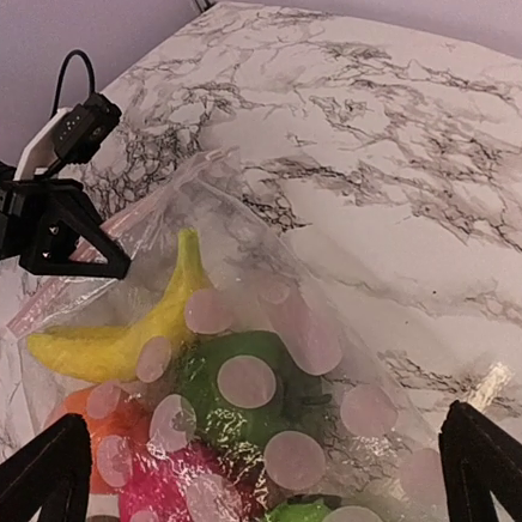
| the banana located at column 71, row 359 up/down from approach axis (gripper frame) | 4.2 in down |
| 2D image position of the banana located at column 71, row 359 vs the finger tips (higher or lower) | higher |
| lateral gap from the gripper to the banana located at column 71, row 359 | 5.2 in to the left |
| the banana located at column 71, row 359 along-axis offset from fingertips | 5.2 in |
